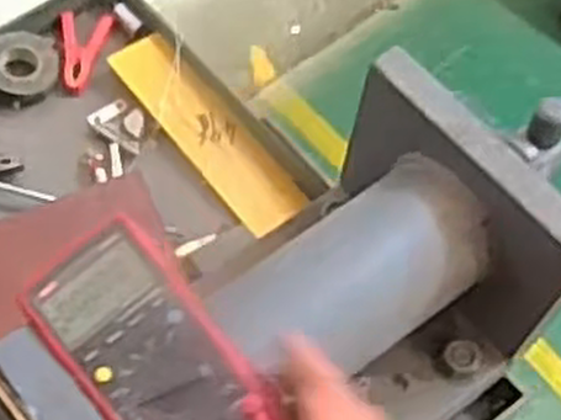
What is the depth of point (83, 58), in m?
1.01
